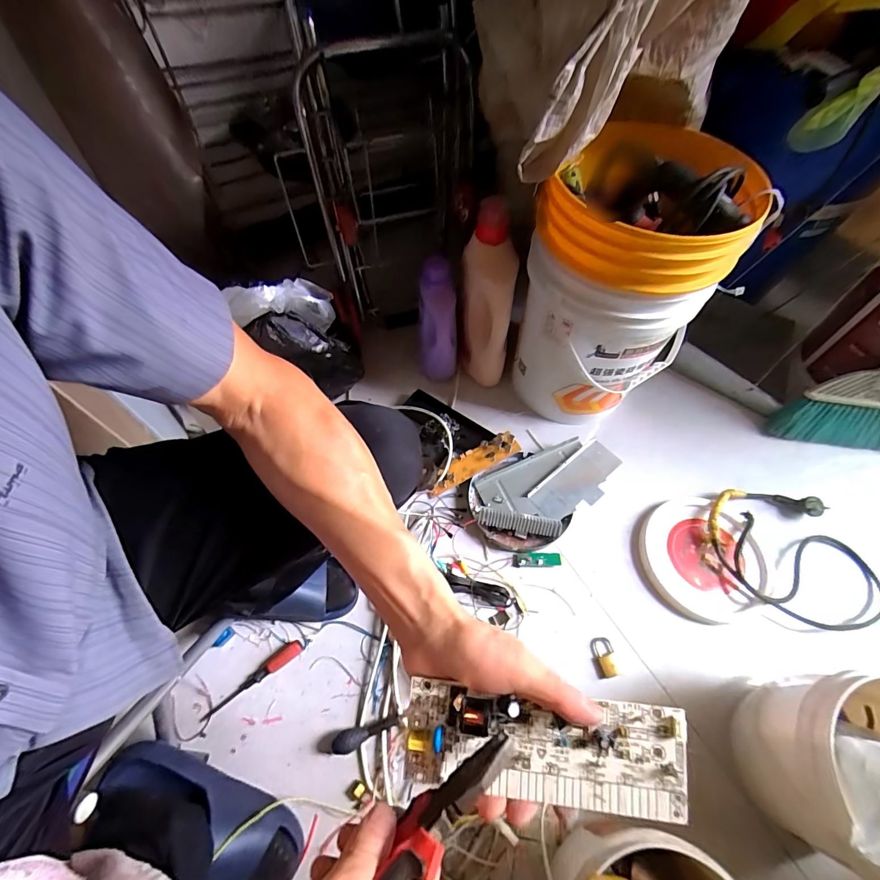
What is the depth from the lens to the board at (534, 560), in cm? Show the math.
Opposite edges: (512, 559), (561, 559)
Actual size parallel to the image plane ≈ 9.3 cm
Size in pixels = 561 - 512 = 49 px
Focal length ≈ 410 px
Distance = focal length * actual size / size in pixels = 410 * 9.3 / 49 = 77.8 cm
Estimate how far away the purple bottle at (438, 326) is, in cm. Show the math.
Opposite edges: (438, 256), (438, 381)
Actual size parallel to the image plane ≈ 28.3 cm
Size in pixels = 381 - 256 = 125 px
Distance = focal length * actual size / size in pixels = 410 * 28.3 / 125 = 92.8 cm
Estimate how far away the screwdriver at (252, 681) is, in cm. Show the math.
Opposite edges: (200, 720), (301, 641)
Actual size parallel to the image plane ≈ 20.6 cm
Size in pixels = sqrt((301 - 200)^2 + (720 - 641)^2) = 128 px
Distance = focal length * actual size / size in pixels = 410 * 20.6 / 128 = 66.0 cm
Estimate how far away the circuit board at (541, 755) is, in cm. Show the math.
Opposite edges: (406, 732), (686, 768)
Actual size parallel to the image plane ≈ 19.5 cm
Size in pixels = sqrt((686 - 406)^2 + (768 - 732)^2) = 282 px
Distance = focal length * actual size / size in pixels = 410 * 19.5 / 282 = 28.4 cm
